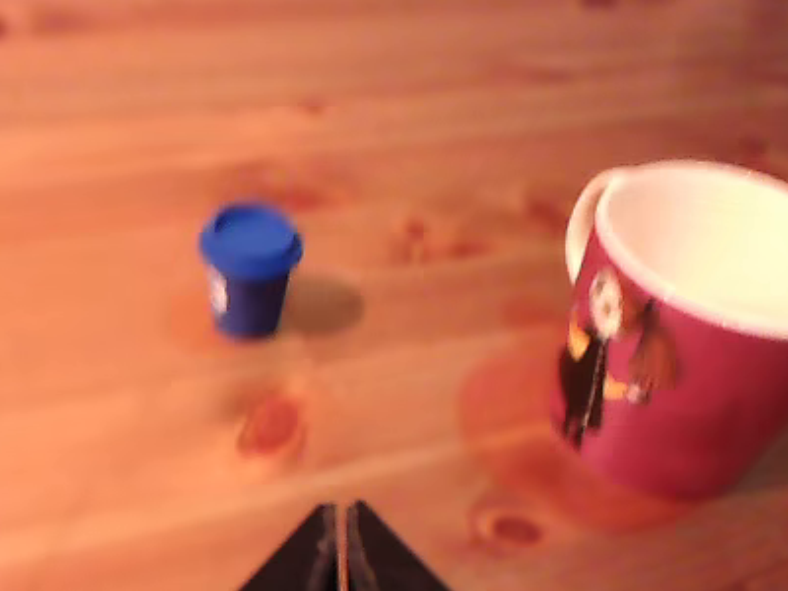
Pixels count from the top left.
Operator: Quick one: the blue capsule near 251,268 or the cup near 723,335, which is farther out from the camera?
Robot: the blue capsule
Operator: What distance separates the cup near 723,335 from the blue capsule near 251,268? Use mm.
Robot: roughly 146 millimeters
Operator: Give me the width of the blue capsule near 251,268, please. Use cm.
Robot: roughly 2.9 centimeters
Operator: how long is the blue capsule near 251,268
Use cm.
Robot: roughly 5.0 centimeters
